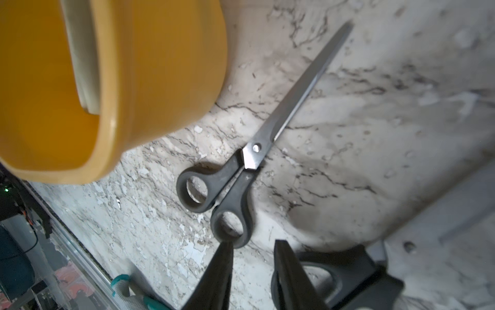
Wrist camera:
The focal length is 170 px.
What lateral direction should the gripper take to retreat from the yellow canister seen at (43,111)? Right.
What horizontal direction, left or right, takes the scissors seen at (246,159) to the yellow canister seen at (43,111) in this picture? Left.
Which vertical image direction gets the gripper out of the way of the scissors seen at (246,159)? Down.
If the gripper has to reach the yellow canister seen at (43,111), which way should it move vertically in the image, up or down? Up.
